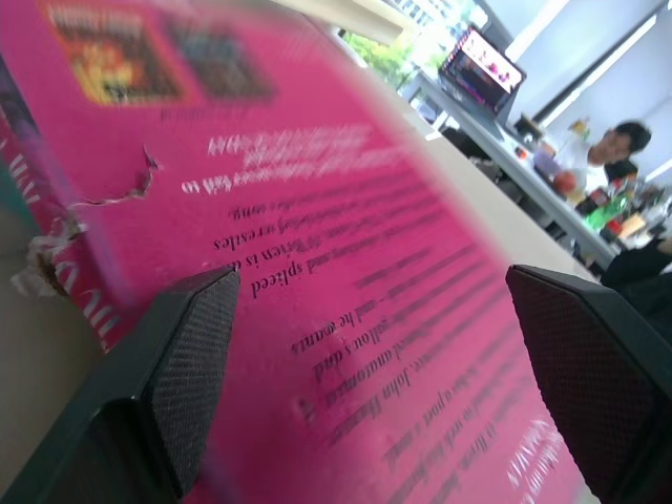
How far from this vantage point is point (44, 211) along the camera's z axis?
98 millimetres

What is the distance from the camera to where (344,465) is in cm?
10.2

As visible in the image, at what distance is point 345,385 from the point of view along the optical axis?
115 mm

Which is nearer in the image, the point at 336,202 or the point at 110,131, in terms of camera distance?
the point at 110,131

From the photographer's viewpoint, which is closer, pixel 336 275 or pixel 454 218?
pixel 336 275

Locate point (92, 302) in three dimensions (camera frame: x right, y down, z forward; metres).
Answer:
(-0.057, 0.012, 0.094)

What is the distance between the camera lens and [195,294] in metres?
0.077

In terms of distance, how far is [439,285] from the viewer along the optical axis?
0.565ft

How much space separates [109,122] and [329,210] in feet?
0.251

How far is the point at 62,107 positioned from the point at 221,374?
0.090 metres

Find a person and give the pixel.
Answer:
(618, 146)

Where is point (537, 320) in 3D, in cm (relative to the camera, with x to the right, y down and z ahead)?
(4.5, 1.5, 9.2)

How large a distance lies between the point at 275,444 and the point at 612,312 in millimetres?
75

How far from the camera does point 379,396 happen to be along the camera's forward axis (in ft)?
0.395

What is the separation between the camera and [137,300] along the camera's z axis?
9.6 cm

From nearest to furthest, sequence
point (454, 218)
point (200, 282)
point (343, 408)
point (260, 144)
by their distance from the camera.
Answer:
1. point (200, 282)
2. point (343, 408)
3. point (260, 144)
4. point (454, 218)

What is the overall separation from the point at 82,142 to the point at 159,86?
4.0 centimetres

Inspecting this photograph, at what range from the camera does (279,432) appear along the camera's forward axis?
0.318 ft
